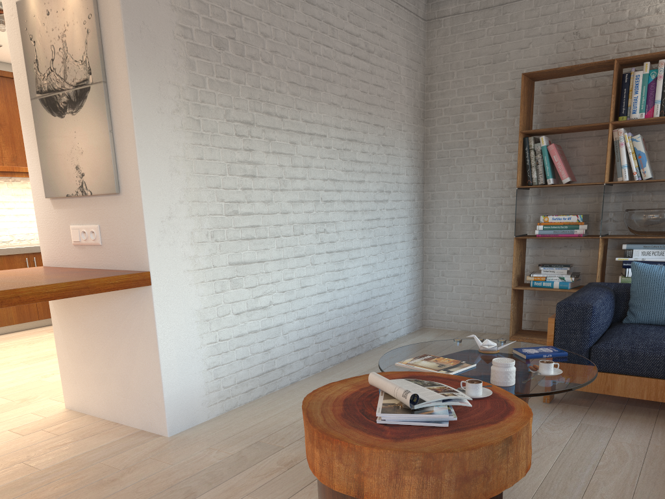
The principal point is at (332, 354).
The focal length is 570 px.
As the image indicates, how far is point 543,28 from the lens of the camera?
4.62 metres

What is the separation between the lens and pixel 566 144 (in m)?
4.72

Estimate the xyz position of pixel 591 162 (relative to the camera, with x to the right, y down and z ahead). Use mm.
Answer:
(2127, -1581, 4641)

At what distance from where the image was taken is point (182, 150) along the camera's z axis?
3005 mm

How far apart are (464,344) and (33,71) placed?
281 centimetres

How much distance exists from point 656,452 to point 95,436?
295cm

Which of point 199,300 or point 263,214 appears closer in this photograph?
point 199,300

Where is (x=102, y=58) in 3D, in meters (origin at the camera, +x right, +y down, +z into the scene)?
(-1.12, -1.44, 2.75)

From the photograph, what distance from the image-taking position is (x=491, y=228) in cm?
521

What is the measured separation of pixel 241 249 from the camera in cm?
347

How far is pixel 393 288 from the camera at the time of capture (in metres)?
5.18

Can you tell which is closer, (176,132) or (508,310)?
(176,132)

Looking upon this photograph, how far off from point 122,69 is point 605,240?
3.70 metres

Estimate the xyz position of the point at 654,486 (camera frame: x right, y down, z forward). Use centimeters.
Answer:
(138, 56, 243)

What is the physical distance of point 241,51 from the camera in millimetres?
3282

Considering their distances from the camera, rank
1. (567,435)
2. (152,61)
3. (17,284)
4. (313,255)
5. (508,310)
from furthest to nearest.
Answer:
(508,310) > (313,255) > (567,435) > (152,61) > (17,284)

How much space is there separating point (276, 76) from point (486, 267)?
2.68 m

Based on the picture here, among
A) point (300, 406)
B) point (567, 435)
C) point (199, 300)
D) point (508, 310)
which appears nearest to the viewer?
point (567, 435)

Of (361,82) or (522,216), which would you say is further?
(522,216)

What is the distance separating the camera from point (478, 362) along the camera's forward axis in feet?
9.57

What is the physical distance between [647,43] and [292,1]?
2705mm

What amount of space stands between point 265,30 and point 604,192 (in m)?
2.71

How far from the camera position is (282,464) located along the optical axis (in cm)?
276
